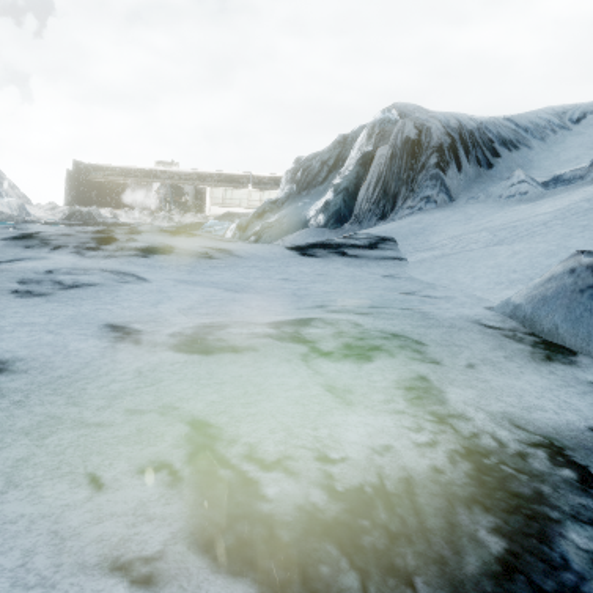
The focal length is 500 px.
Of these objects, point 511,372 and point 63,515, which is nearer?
point 63,515

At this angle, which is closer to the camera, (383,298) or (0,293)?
(0,293)

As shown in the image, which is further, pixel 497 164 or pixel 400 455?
pixel 497 164

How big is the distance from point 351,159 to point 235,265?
31.9 ft

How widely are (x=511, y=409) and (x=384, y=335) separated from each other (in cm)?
74

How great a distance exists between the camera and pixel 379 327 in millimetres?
2734

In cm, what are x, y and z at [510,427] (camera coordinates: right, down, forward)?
(67, 42, 179)

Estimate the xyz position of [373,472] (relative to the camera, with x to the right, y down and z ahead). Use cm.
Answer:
(18, 44, 134)

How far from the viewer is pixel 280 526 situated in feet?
3.55

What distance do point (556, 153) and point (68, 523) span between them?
1292 cm

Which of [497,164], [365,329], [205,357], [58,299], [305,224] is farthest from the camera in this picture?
[305,224]

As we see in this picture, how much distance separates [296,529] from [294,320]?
5.38 ft

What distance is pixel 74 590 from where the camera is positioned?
0.85 meters

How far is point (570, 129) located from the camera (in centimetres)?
1344

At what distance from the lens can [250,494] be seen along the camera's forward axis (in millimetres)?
1157

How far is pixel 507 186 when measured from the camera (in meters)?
9.66

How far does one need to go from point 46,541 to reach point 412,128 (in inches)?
455

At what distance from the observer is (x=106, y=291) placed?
3.38 metres

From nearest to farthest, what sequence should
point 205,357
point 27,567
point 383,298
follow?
point 27,567
point 205,357
point 383,298

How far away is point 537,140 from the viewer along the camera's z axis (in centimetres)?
1265

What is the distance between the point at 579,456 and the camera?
5.55ft

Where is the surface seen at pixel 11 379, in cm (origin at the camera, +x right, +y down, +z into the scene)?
(-103, 30, 170)

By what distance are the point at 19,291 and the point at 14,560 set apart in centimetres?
266
